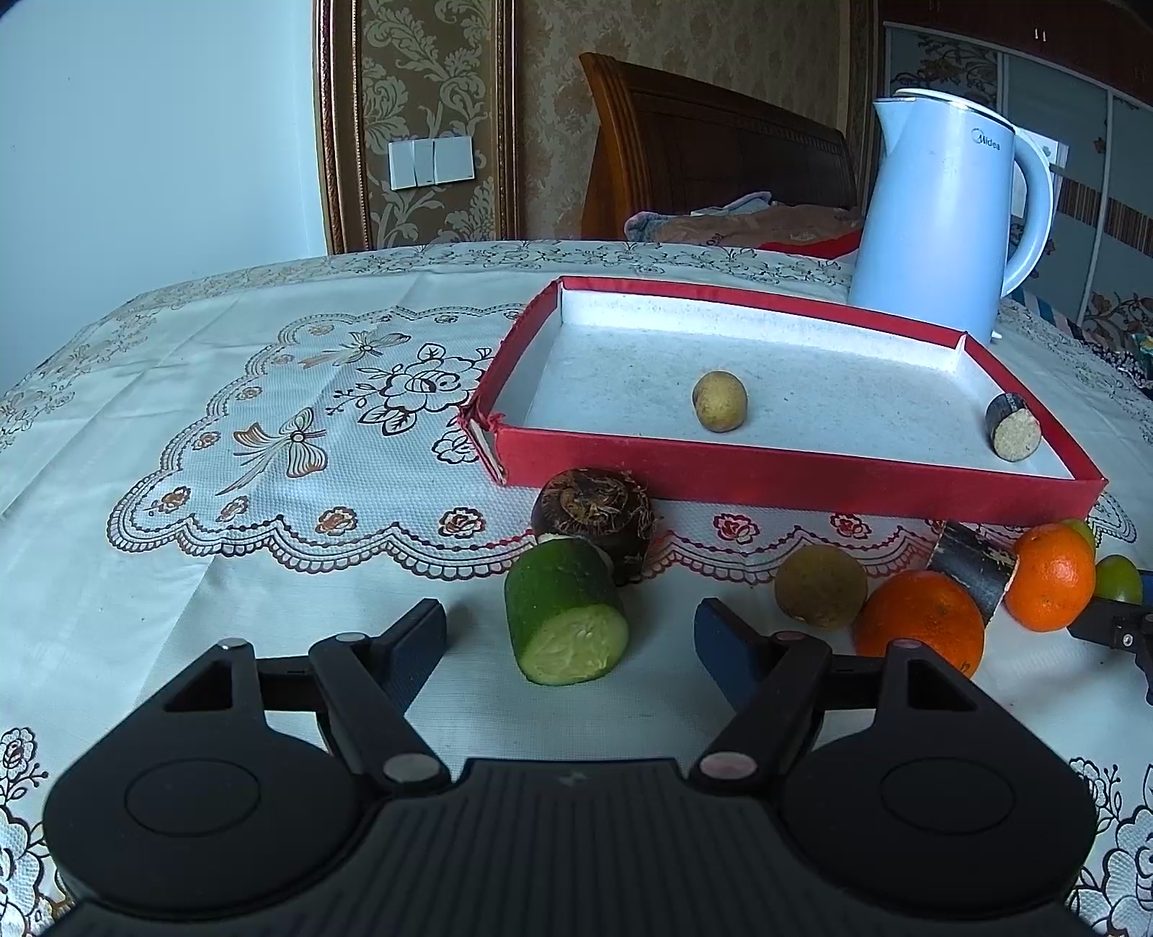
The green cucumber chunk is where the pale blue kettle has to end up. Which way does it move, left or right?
Left.

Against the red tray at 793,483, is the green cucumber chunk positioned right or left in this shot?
Left.

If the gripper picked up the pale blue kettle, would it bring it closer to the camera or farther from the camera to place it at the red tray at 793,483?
Closer.

